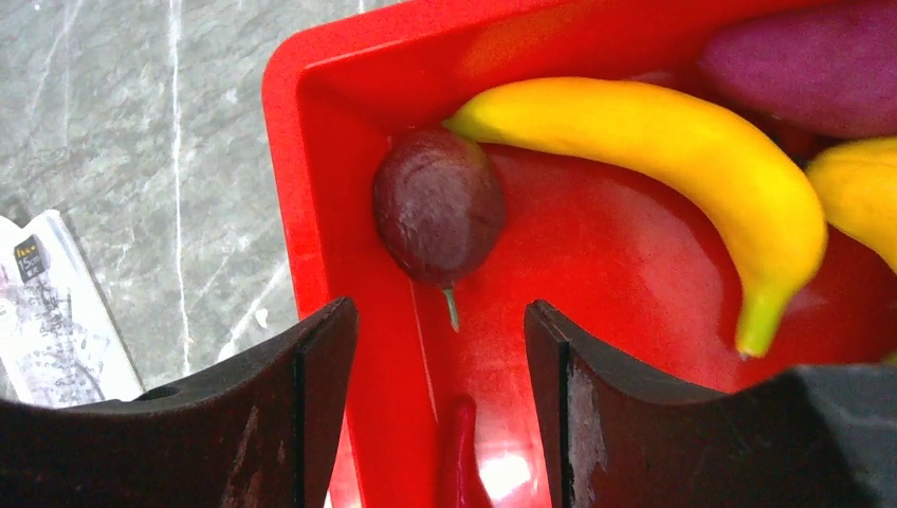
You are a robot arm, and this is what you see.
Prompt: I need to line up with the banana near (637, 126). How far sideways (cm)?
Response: right 7

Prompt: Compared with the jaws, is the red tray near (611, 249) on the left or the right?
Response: right

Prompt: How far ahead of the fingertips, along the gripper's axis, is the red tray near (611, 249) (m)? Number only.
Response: 0.05

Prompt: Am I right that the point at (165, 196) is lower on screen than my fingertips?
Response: no

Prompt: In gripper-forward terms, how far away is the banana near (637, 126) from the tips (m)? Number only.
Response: 0.07

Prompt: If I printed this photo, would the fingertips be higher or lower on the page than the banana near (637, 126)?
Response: lower

